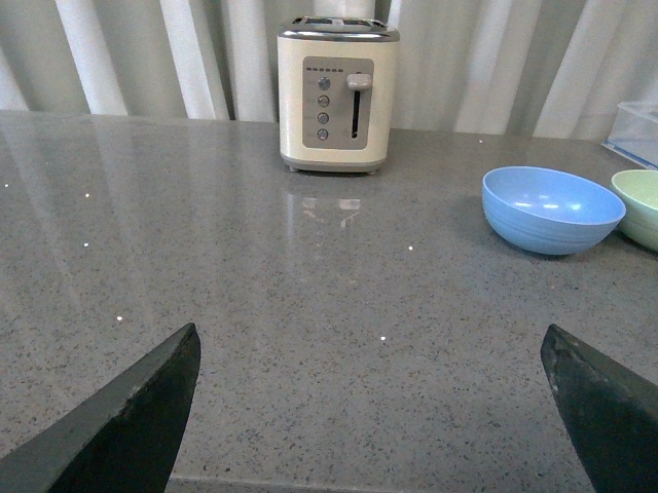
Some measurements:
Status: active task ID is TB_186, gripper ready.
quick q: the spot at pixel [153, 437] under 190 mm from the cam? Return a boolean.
True
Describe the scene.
A cream toaster with a grey control panel stands at the back of a speckled grey surface, in front of a pale curtain. To the right are a blue bowl and a light green bowl, with a clear plastic container partly visible behind them. Two dark gripper fingers reach in from the lower corners.
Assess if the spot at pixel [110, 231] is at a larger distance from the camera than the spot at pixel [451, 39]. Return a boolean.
False
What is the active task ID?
TB_186
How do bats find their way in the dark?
Many bats use echolocation, making high-pitched sounds and listening for the echoes.
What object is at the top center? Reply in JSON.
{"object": "toaster"}
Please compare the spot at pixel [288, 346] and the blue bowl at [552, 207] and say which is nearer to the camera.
The spot at pixel [288, 346]
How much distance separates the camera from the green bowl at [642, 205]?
412 mm
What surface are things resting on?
They are on a smooth, speckled grey countertop or tabletop.
